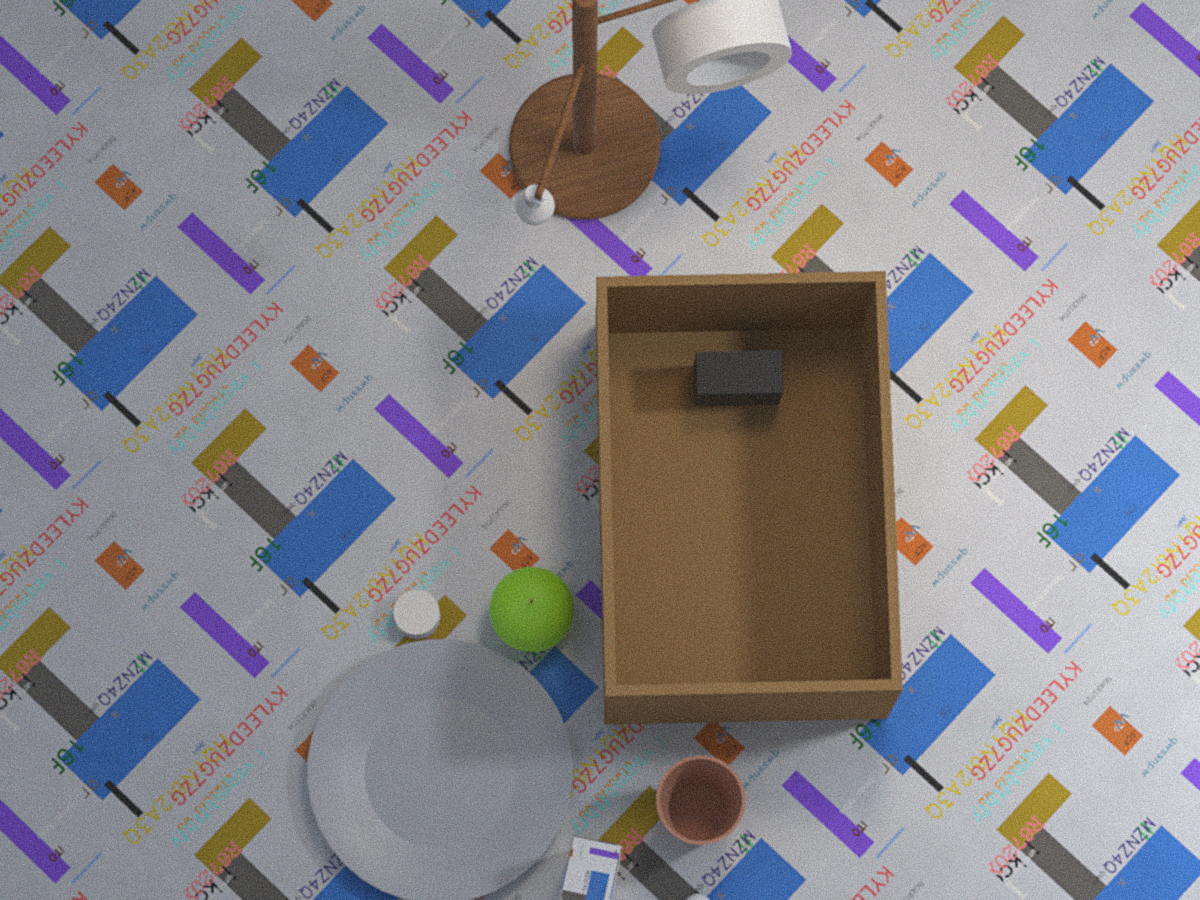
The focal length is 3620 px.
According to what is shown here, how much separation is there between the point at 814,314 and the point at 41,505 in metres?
0.741

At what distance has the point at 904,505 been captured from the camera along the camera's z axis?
11.062ft

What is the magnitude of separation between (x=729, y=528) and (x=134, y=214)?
0.639m

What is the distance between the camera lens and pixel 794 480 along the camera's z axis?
3.373 m

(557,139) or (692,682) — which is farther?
(692,682)

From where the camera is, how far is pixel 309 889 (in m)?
3.289

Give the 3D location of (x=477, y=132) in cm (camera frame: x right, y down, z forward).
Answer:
(-11.7, -30.3, 345.0)

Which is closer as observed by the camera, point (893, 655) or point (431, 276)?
point (893, 655)

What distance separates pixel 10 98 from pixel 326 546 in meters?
0.535

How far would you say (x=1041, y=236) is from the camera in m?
3.430

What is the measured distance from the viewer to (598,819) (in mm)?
3305

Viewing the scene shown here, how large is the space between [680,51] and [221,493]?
0.620 metres

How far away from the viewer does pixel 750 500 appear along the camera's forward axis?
132.63 inches

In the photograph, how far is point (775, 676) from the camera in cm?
333.2

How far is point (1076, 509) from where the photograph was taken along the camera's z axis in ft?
11.062

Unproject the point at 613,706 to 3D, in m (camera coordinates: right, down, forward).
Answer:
(0.012, 0.228, 3.218)

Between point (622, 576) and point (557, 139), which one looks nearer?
point (557, 139)
